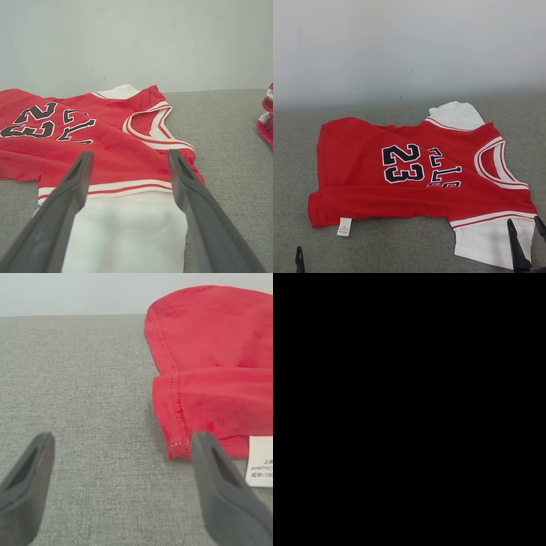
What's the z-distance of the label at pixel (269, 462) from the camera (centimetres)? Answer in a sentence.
Seen from the camera, the label at pixel (269, 462) lies at a depth of 20.2 cm.
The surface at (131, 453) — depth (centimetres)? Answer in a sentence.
The range from the camera to the surface at (131, 453) is 21.9 cm.
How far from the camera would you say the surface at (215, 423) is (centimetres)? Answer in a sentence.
The z-distance from the camera to the surface at (215, 423) is 21.7 cm.
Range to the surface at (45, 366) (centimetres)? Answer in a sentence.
In this image, the depth of the surface at (45, 366) is roughly 31.1 cm.
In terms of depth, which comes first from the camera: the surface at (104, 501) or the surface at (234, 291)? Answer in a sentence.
In this photo, of the surface at (104, 501) and the surface at (234, 291), the one closer to the camera is the surface at (104, 501).
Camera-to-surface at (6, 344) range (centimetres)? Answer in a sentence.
From the lens, the surface at (6, 344) is about 35.7 cm away.
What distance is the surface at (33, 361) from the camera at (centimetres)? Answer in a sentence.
From the viewpoint of this photo, the surface at (33, 361) is 31.9 cm away.
